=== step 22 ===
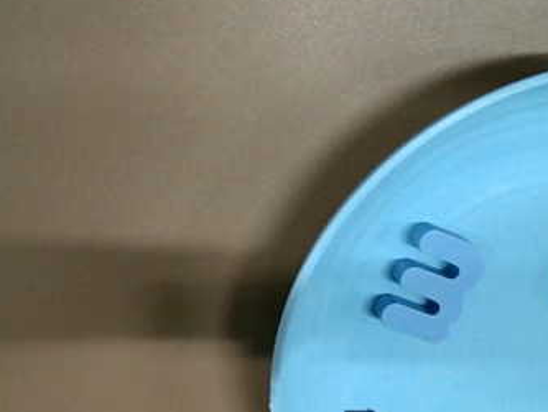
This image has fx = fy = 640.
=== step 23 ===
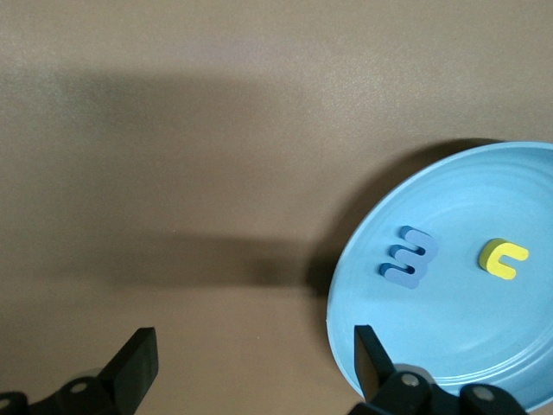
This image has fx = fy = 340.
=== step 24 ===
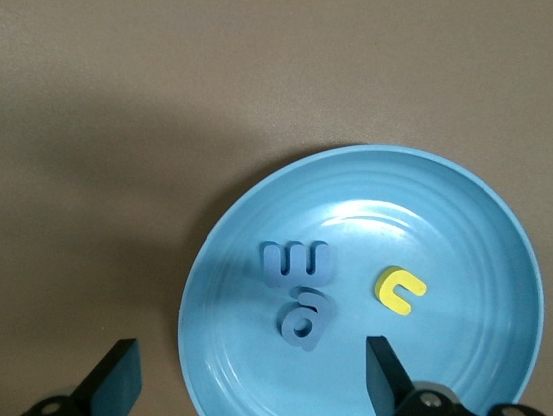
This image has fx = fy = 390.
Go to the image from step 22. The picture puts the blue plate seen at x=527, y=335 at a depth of 23.4 cm.
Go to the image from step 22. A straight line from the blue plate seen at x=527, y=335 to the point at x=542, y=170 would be 6.0 cm long.
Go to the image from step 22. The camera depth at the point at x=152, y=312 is 21.1 cm.
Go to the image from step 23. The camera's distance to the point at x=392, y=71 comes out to 18.4 cm.
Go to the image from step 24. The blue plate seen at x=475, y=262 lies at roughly 22.0 cm from the camera.
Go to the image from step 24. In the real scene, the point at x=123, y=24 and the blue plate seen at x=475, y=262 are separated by 23.1 cm, point to point.
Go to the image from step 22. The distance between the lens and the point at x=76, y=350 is 21.1 cm.
